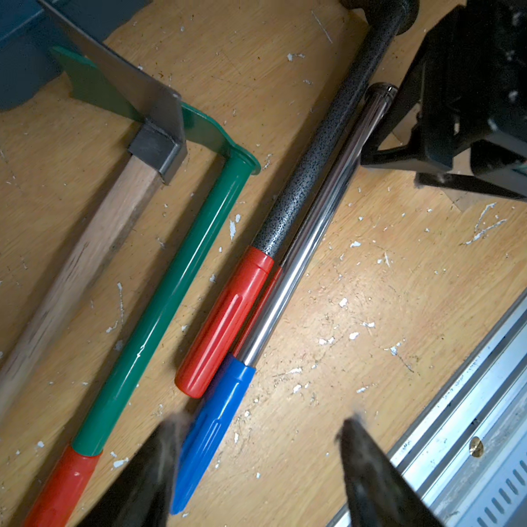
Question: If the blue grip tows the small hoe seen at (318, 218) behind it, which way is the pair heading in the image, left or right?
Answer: Left.

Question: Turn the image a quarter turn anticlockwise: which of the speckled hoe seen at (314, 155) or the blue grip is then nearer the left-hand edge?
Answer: The speckled hoe.

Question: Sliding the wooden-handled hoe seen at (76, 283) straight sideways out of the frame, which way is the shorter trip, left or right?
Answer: Left.

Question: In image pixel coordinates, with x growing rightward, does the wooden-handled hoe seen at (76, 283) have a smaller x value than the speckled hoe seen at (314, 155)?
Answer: Yes.

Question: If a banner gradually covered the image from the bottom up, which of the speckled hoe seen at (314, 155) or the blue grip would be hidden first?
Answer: The blue grip.

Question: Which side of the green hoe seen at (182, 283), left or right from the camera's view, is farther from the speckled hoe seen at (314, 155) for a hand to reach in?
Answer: Left.

